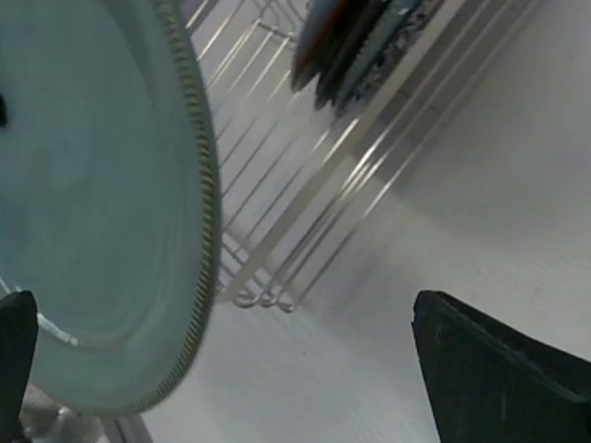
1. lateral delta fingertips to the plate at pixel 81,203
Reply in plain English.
Close to 2.3 inches to the left.
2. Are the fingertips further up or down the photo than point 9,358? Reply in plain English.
In the photo, the fingertips appear further up.
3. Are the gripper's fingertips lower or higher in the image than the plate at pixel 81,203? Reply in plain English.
The gripper's fingertips are lower in the image.
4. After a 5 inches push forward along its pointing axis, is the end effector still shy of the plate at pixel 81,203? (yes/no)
No.
